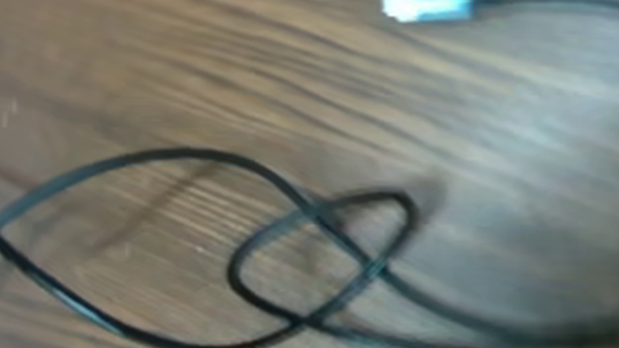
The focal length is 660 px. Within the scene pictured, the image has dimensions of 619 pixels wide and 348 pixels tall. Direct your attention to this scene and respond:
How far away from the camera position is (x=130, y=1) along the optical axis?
31.2 cm

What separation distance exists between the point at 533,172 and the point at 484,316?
5.9 cm

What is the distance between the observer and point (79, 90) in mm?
330

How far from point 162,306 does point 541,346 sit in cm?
17.6

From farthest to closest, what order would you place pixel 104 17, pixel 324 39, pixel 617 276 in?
pixel 104 17, pixel 324 39, pixel 617 276

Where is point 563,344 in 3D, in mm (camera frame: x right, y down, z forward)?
(95, 64, 234)

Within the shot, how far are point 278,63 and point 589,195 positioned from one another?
13.6 cm

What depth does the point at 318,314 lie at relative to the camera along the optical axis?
0.280 meters

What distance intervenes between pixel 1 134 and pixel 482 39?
253mm

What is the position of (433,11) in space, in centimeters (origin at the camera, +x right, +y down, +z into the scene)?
(4.7, -6.1, 24.5)

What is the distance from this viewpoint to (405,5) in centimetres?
25.1

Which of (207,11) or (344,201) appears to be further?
(207,11)

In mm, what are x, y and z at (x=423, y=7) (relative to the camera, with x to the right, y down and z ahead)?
(44, -63, 247)

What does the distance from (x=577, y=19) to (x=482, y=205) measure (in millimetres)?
75

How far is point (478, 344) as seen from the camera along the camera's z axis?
249 millimetres

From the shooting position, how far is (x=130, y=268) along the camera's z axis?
0.326 m

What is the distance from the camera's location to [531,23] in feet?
0.758

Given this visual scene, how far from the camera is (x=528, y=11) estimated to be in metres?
0.231

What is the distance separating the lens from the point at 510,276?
0.790 feet

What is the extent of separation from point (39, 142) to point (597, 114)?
10.48 inches

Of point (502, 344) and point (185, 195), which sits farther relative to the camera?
point (185, 195)

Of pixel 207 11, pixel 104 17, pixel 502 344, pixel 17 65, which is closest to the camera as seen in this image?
pixel 502 344

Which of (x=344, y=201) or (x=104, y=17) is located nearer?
(x=344, y=201)
